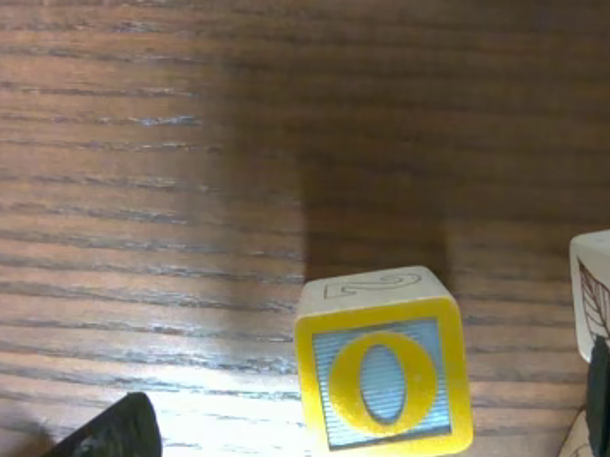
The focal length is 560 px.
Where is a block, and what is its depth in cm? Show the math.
Pixel: (379, 348)
Edge pixels: (301, 376), (462, 356)
Span in the image = sqrt((462 - 301)^2 + (376 - 356)^2) = 162 px
Real span: about 2.9 cm
Depth = focal length * real span / span in the image = 560 * 2.9 / 162 = 10.0 cm
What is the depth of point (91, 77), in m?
0.120
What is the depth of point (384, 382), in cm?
9.8
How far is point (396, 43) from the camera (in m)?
0.122
